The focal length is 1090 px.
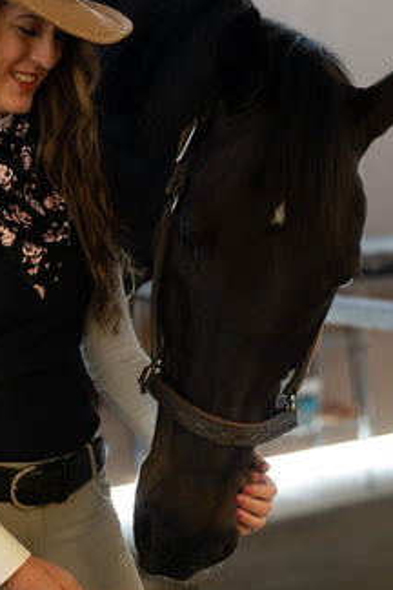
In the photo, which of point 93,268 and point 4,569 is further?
point 93,268

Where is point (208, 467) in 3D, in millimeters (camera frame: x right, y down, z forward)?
(11, 170, 1105)

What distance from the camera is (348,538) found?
11.8 feet

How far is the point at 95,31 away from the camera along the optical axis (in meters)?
1.06

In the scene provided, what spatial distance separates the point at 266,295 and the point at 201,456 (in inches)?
7.0

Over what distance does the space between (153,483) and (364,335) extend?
3703mm

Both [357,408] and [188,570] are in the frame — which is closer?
[188,570]

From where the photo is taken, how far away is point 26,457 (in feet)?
3.51

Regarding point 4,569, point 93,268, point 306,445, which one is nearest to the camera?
point 4,569

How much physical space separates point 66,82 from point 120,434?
2.99 metres

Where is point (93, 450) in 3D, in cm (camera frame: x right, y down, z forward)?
(-11, 16, 116)

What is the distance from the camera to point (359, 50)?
474 cm

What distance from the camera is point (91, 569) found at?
111 cm

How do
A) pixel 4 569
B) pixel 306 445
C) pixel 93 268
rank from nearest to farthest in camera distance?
pixel 4 569 < pixel 93 268 < pixel 306 445

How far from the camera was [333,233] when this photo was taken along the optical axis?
3.49 ft

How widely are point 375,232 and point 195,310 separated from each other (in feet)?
12.5

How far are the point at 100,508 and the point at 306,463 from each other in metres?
3.42

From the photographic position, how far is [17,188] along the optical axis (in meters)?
1.08

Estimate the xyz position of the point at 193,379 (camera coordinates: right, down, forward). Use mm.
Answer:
(-3, 83, 1098)

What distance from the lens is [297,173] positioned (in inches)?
42.2

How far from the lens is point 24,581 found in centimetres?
97

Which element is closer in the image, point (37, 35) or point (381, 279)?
point (37, 35)

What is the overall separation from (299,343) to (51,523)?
301 millimetres
